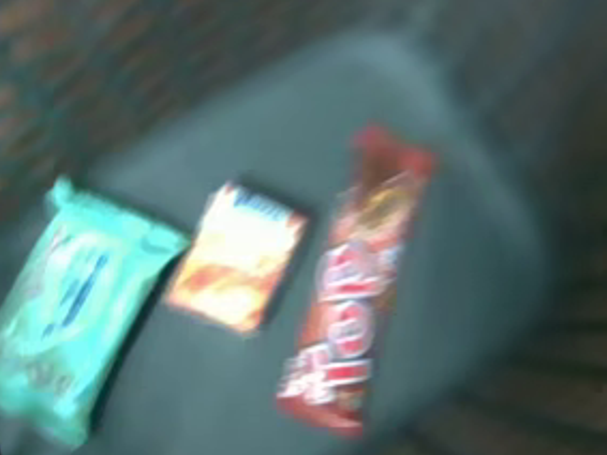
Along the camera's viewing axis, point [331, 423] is 0.396 m out.
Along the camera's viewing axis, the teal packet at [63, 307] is 0.390 m out.
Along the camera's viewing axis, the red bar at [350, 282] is 0.411 m out.
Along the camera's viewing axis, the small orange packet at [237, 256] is 0.398 m out.
